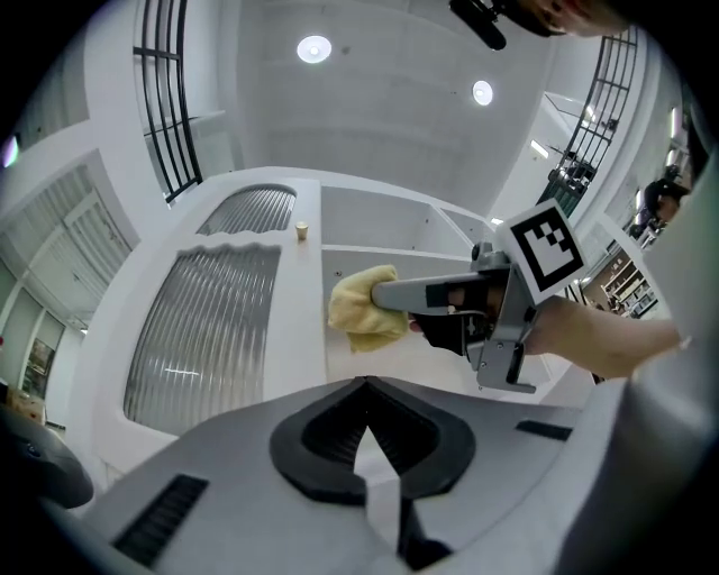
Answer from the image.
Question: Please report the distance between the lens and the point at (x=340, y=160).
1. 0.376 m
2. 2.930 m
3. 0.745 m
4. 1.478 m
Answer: 2

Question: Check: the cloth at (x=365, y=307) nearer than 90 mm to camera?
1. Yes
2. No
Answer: 2

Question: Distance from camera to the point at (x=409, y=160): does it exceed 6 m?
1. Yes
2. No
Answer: 2

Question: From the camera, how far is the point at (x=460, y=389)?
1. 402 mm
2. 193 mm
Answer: 1

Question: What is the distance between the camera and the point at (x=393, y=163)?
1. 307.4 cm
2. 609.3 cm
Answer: 1

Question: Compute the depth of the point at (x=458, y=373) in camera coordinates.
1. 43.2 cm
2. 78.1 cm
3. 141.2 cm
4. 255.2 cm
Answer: 1

